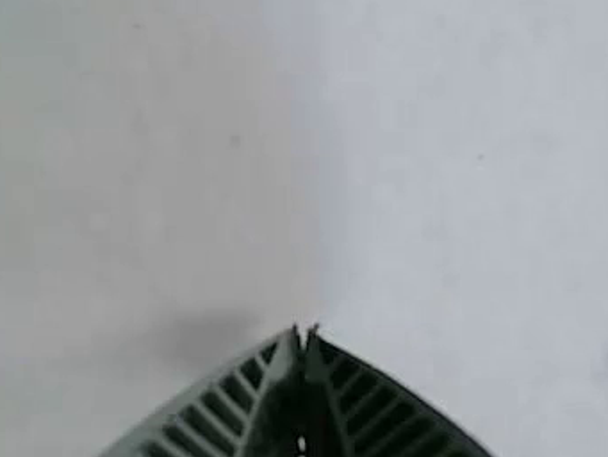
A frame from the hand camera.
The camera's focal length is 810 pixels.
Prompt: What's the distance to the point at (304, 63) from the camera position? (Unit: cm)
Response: roughly 12.2cm

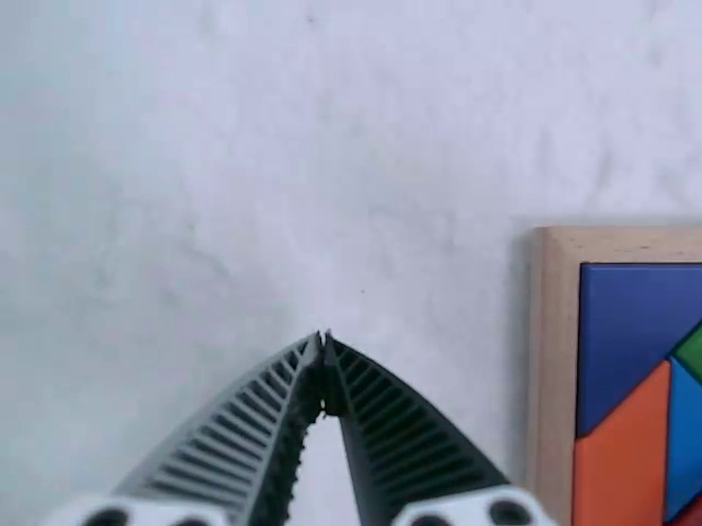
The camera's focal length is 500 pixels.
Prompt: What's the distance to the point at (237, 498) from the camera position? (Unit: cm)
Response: roughly 8.3cm

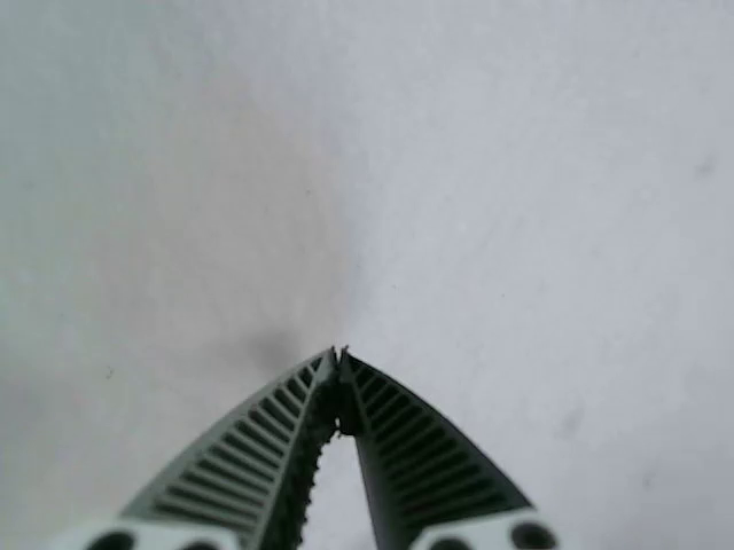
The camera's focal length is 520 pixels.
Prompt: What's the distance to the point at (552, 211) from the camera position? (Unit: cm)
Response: roughly 13.5cm

